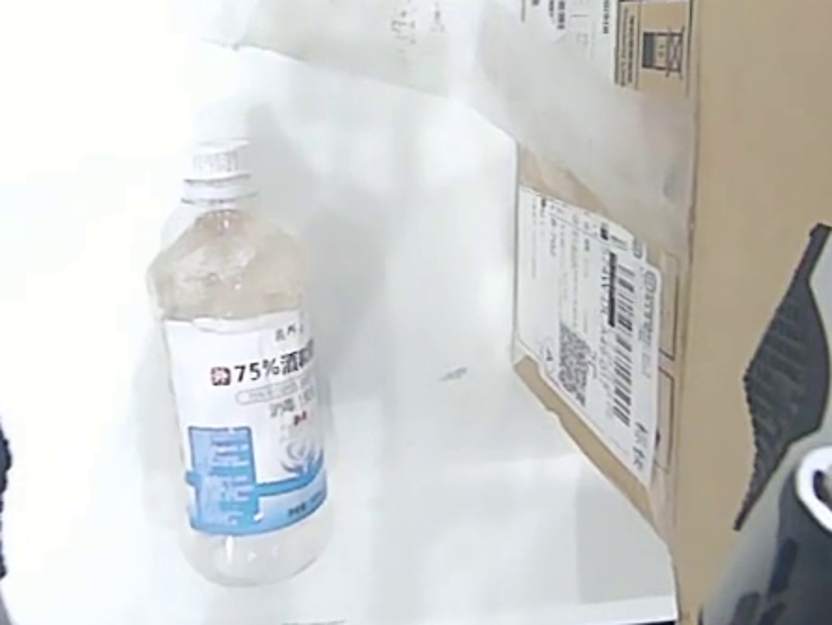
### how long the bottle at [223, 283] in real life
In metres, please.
close to 0.183 metres

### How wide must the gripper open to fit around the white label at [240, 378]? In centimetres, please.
roughly 5.6 centimetres

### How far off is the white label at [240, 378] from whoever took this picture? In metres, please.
0.351 metres, roughly.

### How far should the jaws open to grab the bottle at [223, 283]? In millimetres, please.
The bottle at [223, 283]: about 56 millimetres.

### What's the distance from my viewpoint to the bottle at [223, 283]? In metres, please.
Roughly 0.351 metres from the viewpoint.

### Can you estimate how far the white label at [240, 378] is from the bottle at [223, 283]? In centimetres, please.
Estimated: 3.8 centimetres.

